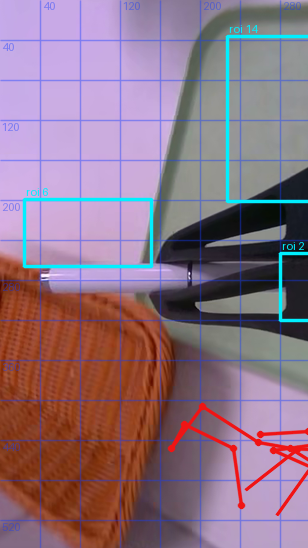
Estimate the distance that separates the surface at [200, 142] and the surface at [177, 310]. 27.4 centimeters
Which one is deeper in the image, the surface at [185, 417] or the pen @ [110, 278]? The surface at [185, 417]
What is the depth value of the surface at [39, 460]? 35.7 centimeters
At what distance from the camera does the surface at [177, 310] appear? 9.5 centimeters
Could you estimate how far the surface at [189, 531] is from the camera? 33.1 centimeters
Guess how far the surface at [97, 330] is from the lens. 38.3 centimeters
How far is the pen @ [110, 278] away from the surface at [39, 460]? 32.6 centimeters
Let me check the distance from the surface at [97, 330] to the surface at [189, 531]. 20.5 centimeters
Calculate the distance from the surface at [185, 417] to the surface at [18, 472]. 15.8 centimeters
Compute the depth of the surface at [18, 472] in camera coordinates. 34.2 centimeters
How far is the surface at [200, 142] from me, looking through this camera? 34.0 centimeters
